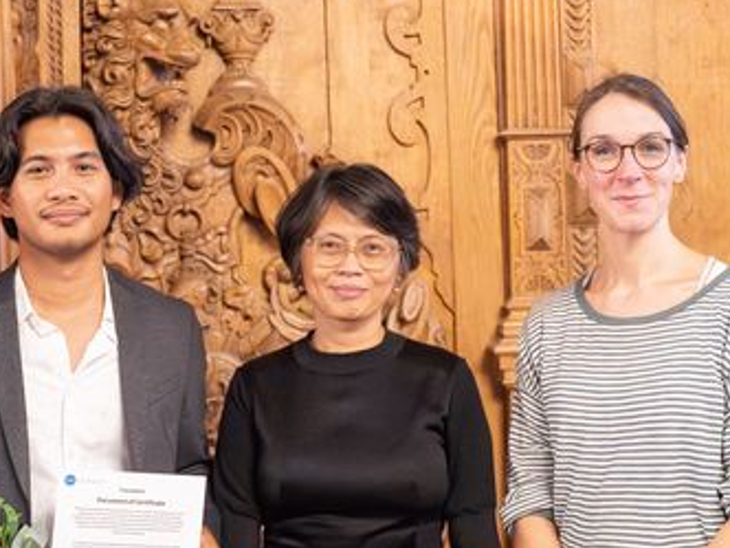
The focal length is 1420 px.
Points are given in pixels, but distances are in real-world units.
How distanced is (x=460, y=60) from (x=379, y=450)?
59.3 inches

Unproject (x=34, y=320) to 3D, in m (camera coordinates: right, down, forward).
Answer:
(-0.62, 0.09, 2.59)

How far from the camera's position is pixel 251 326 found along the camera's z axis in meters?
3.65

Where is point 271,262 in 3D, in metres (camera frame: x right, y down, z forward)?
(-0.24, -0.03, 3.67)

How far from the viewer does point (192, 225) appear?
11.9ft

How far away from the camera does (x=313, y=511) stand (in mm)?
2606

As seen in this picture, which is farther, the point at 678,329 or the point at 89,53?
the point at 89,53

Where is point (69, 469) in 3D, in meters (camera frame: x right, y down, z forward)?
(-0.53, 0.35, 2.51)

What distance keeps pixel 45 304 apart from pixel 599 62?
1874mm

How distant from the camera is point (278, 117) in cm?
364

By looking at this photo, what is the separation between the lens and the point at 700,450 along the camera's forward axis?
234 cm

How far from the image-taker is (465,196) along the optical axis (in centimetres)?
380

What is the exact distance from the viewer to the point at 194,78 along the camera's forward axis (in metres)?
3.66

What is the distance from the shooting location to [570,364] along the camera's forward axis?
2447mm

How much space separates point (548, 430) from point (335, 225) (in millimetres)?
526

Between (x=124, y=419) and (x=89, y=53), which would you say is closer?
(x=124, y=419)

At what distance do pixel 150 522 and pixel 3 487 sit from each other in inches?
11.0

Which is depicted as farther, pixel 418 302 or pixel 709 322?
pixel 418 302

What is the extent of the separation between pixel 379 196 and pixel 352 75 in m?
1.19

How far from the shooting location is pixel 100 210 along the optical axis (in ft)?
8.51

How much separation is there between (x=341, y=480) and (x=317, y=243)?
44cm
